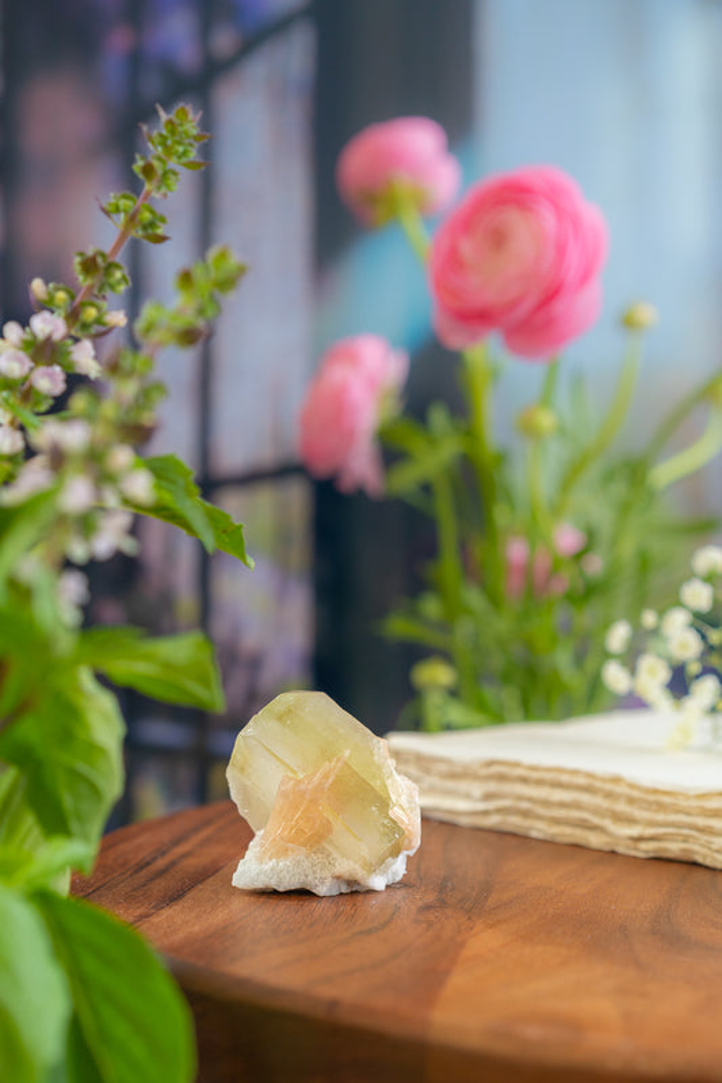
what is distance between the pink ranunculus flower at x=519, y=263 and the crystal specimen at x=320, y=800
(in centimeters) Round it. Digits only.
27
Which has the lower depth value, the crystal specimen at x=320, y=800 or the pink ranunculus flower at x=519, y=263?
crystal specimen
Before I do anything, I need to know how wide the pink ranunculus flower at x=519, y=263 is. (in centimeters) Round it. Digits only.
6
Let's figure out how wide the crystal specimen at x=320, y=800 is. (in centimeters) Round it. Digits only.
4
